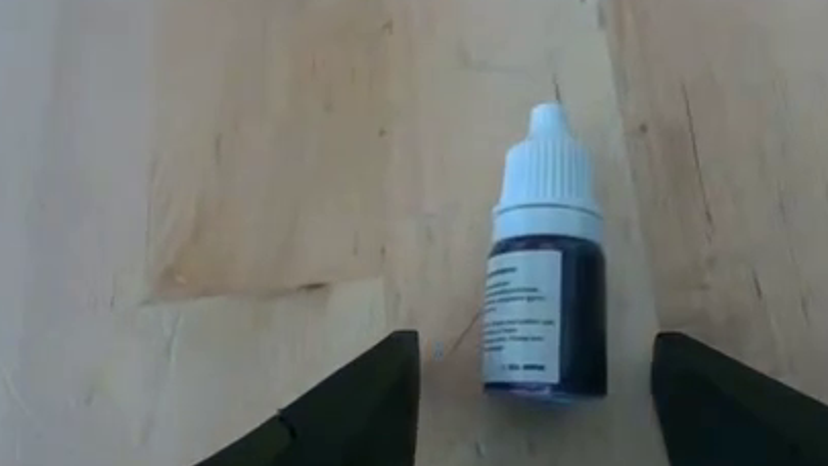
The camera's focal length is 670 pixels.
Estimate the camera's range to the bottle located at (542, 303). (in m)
Approximately 0.090 metres.
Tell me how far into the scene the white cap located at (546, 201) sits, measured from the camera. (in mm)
Approximately 94 millimetres.
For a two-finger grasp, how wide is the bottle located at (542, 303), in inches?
Approximately 0.6 inches.
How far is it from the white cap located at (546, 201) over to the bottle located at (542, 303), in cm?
Approximately 1.5 centimetres.
